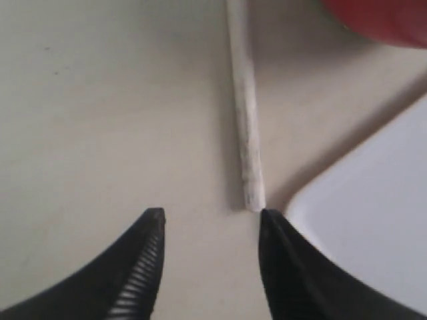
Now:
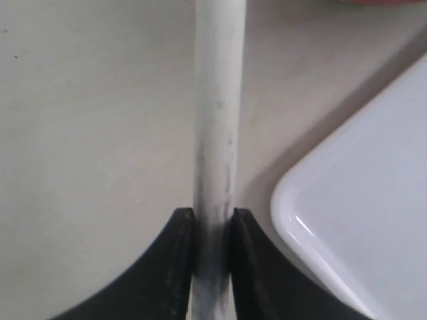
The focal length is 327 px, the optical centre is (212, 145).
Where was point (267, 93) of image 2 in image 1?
[288, 116]
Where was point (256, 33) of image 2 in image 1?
[281, 61]
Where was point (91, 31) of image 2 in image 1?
[128, 53]
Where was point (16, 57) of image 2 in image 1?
[57, 74]
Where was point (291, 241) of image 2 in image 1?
hidden
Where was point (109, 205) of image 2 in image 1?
[138, 211]
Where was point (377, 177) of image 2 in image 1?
[383, 196]
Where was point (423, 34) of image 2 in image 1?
out of view
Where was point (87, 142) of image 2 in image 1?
[121, 154]
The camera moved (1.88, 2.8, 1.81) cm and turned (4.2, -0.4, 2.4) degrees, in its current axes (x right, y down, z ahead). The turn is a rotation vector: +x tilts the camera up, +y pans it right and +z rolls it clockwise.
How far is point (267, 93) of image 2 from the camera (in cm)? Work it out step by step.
Same point in image 1: (288, 116)
Lens distortion: small
With the camera's turn undone = (288, 116) rotated by (-4.2, 0.4, -2.4) degrees = (289, 137)
Disparity in y = 137 - 93 = 44 px
Pixels from centre = 137 - 145 = -8 px
Depth = (focal length × move down - pixels from centre × move ahead) / disparity = (327 × 2.8 - (-8) × 1.81) / 44 = (915.6 - (-14.48)) / 44 = 930.08 / 44 = 21.1 cm
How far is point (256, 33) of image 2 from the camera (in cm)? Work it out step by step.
Same point in image 1: (281, 61)
Lens distortion: small
With the camera's turn undone = (281, 61) rotated by (-4.2, 0.4, -2.4) degrees = (279, 83)
Disparity in y = 83 - 33 = 50 px
Pixels from centre = 83 - 145 = -62 px
Depth = (focal length × move down - pixels from centre × move ahead) / disparity = (327 × 2.8 - (-62) × 1.81) / 50 = (915.6 - (-112.22)) / 50 = 1027.82 / 50 = 20.6 cm
